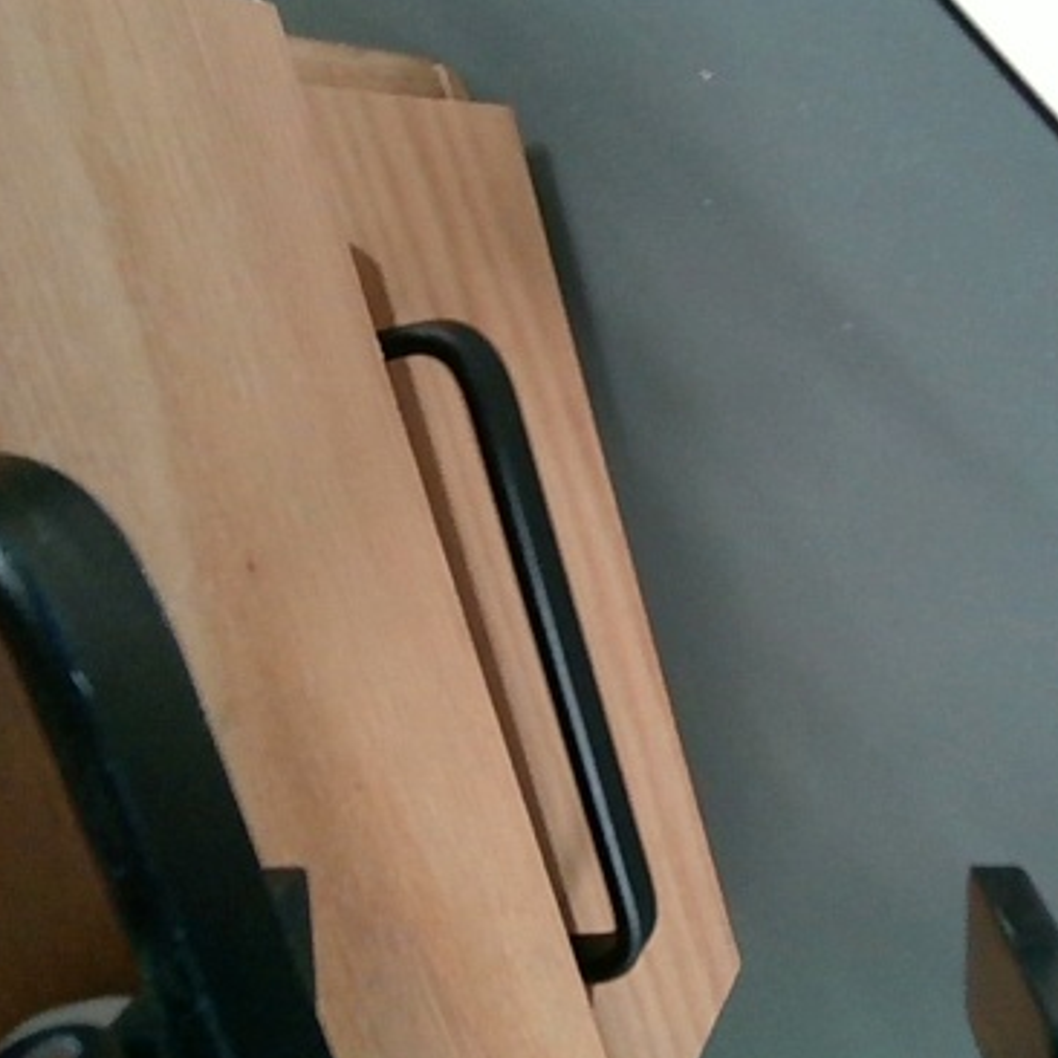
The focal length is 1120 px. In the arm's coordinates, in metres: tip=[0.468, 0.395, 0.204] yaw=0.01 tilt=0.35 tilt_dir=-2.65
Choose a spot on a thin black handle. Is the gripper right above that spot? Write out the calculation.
Thin black handle: at (44, 562)
Going straight down, the gripper lands at: (884, 478)
Error right in the image ~ -0.029 m
Error up in the image ~ 0.064 m (as if seen from straight overhead; perspective puts the point's pixel below the landing spot)
Image right, in the arm's axes = (cos(yaw), sin(yaw)) = (cos(0.01), sin(0.01)) = (1.000, 0.010)
Image up, in the arm's axes = (-sin(yaw), cos(yaw)) = (-0.010, 1.000)
Move = error right * image right + error up * image up = -0.029 * (1.000, 0.010) + 0.064 * (-0.010, 1.000) = (-0.030, 0.064) m
Goal = tip + move = (0.468, 0.395) + (-0.030, 0.064) = (0.438, 0.459) m
Distance to move = sqrt((-0.030)**2 + 0.064**2) = 0.071 m
Lined up (within 0.02 m)? 0.071 >= 0.02, so no
